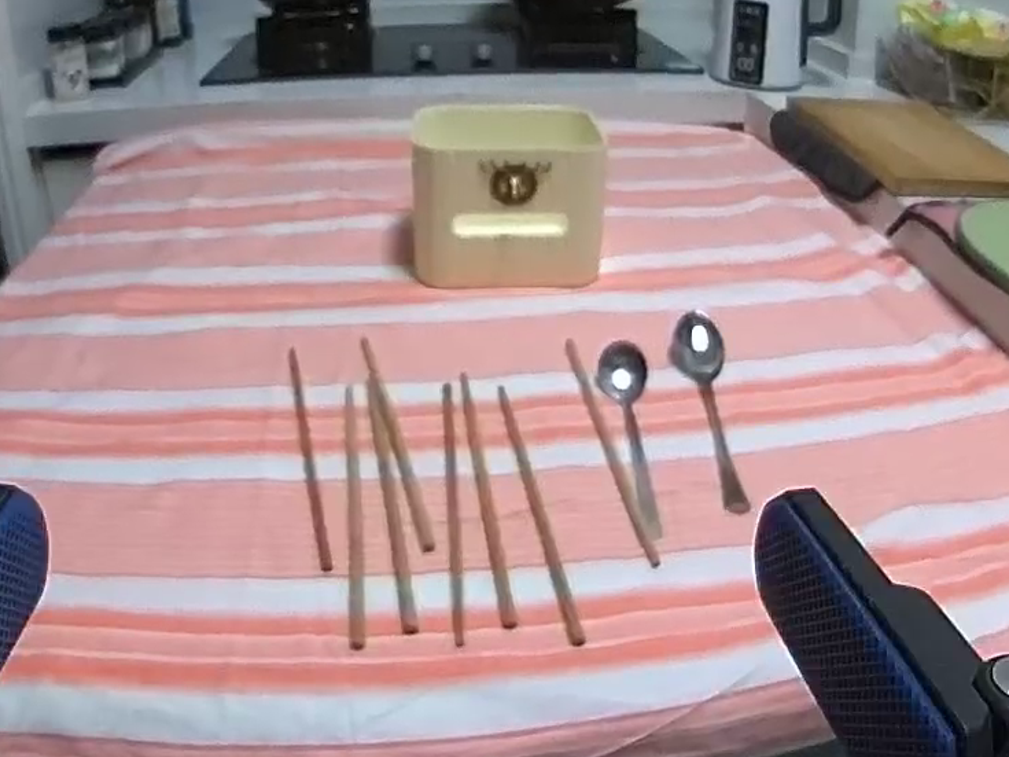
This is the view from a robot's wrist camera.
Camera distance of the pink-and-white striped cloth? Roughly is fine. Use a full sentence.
The pink-and-white striped cloth sits 358 mm from the camera.

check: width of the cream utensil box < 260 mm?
yes

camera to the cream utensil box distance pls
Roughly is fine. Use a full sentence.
Along the camera's viewing axis, the cream utensil box is 684 mm out.

